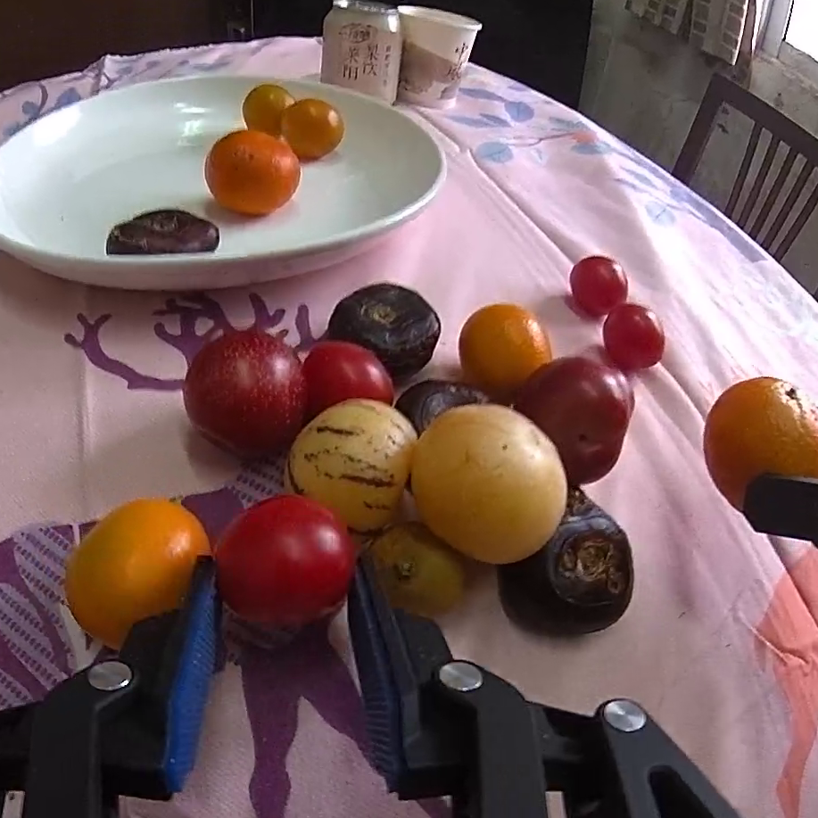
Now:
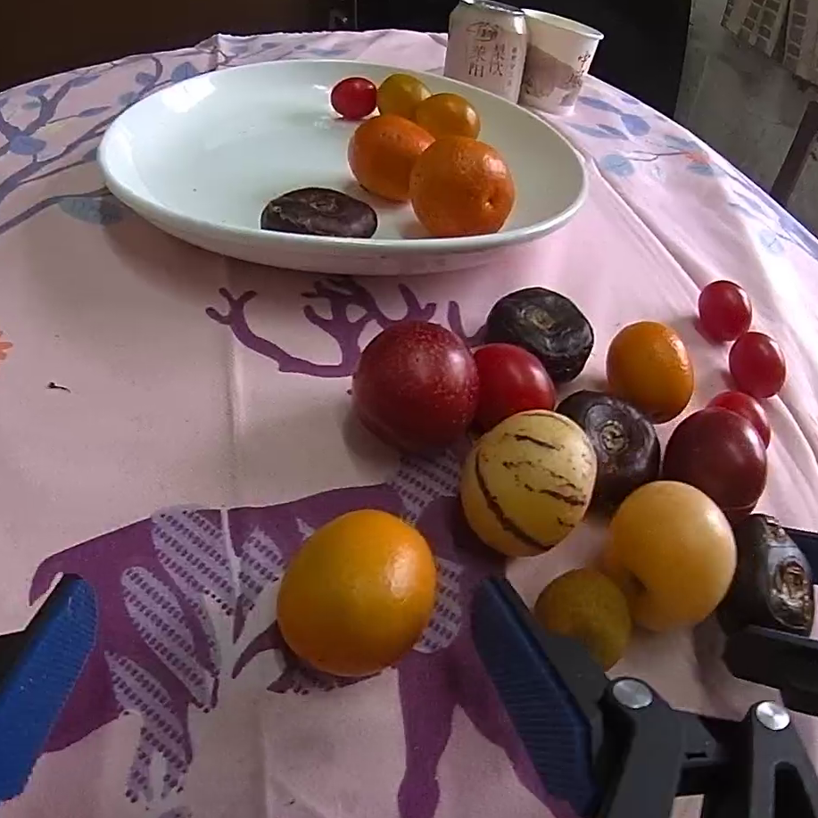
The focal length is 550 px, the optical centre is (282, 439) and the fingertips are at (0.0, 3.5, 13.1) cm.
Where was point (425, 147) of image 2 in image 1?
[276, 159]
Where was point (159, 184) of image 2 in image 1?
[25, 218]
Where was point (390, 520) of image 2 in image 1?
[173, 510]
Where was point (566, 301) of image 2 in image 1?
[411, 293]
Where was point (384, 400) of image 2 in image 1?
[206, 408]
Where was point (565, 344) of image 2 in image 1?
[405, 336]
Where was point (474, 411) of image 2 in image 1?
[300, 411]
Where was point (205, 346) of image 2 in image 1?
[61, 371]
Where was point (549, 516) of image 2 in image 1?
[355, 500]
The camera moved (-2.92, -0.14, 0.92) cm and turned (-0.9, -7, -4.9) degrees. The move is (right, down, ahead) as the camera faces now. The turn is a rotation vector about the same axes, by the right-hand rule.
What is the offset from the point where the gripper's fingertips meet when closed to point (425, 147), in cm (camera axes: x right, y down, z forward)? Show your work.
In image 1: (276, 159)
Lens distortion: too large to triangulate
Estimated depth ≈ 22.1 cm
Right of the camera ≈ 6.6 cm
Down from the camera ≈ -13.4 cm
Offset = (right, down, depth) − fingertips = (6.6, -13.4, 22.1) − (0.0, 3.5, 13.1) = (6.6, -16.9, 9.0) cm
Would the fingertips close on that exact spot? no
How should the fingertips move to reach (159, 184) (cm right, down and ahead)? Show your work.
In image 1: (25, 218)
Lens distortion: too large to triangulate
Estimated depth ≈ 25.2 cm
Right of the camera ≈ -6.2 cm
Down from the camera ≈ -12.9 cm
Offset = (right, down, depth) − fingertips = (-6.2, -12.9, 25.2) − (0.0, 3.5, 13.1) = (-6.2, -16.4, 12.1) cm
Would the fingertips close on that exact spot? no
